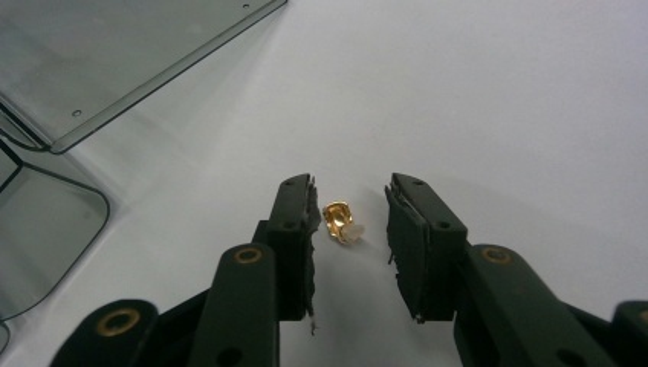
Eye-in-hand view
1. 6 cm: is the spot at pixel (343,269) farther than that from the camera?
a) Yes b) No
a
2. How far is the spot at pixel (127,87) from where the picture was taken?
a) 29 cm b) 17 cm c) 51 cm
b
3. Guess how far the spot at pixel (240,72) is from the lens.
a) 39 cm b) 15 cm c) 25 cm
b
4. Range to the spot at pixel (619,60)?
a) 12 cm b) 25 cm c) 6 cm
a
5. Checking: how far is the spot at pixel (208,193) from my camera right now?
a) 14 cm b) 24 cm
a
6. I want to know how far the spot at pixel (619,60) is from the spot at pixel (385,120).
a) 18 cm b) 4 cm c) 39 cm d) 8 cm
d
